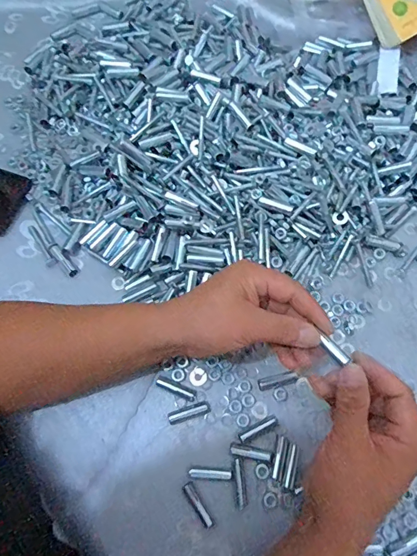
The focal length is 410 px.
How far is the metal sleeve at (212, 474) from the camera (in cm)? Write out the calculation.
Edges: (188, 473), (232, 475)
True size ≈ 4.1 cm
Apparent size = sqrt((232 - 188)^2 + (475 - 473)^2) = 44 px
Distance = focal length * true size / apparent size = 410 * 4.1 / 44 = 38.2 cm
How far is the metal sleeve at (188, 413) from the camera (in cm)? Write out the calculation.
Edges: (167, 419), (210, 406)
True size ≈ 4.3 cm
Apparent size = sqrt((210 - 167)^2 + (419 - 406)^2) = 45 px
Distance = focal length * true size / apparent size = 410 * 4.3 / 45 = 39.2 cm
